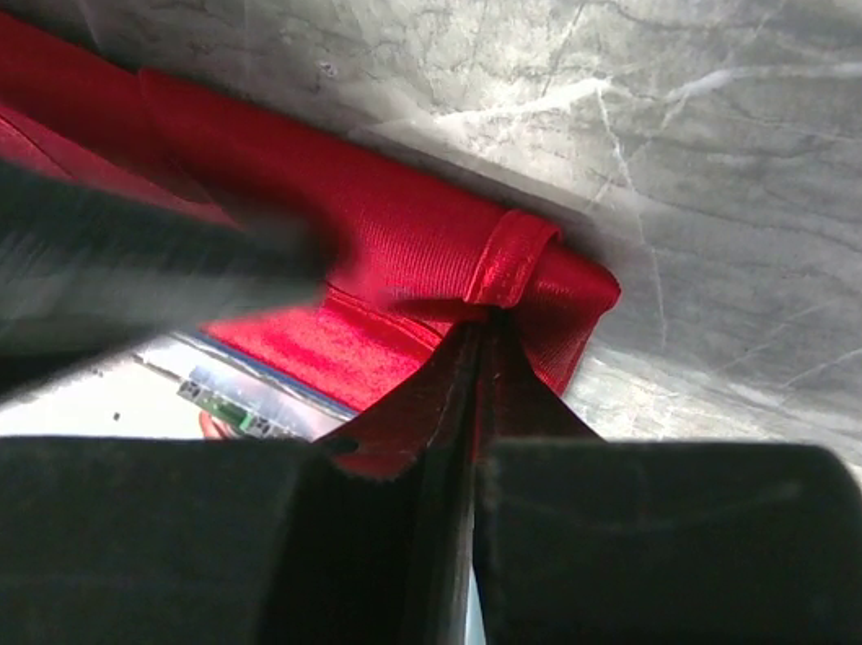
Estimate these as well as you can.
Operator: The cloth at column 435, row 254 within 10 centimeters of the fingers' ends? Answer yes or no.
Robot: Yes
